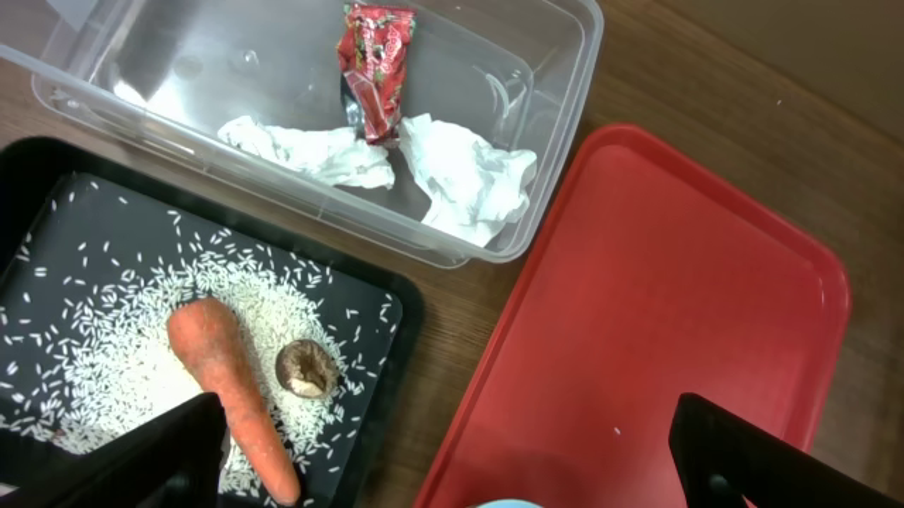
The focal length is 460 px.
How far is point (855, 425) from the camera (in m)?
0.42
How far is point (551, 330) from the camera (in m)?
0.37
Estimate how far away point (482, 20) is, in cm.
35.5
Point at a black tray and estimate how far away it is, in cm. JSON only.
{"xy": [45, 167], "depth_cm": 29.1}
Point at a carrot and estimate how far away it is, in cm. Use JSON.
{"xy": [202, 326], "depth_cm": 27.7}
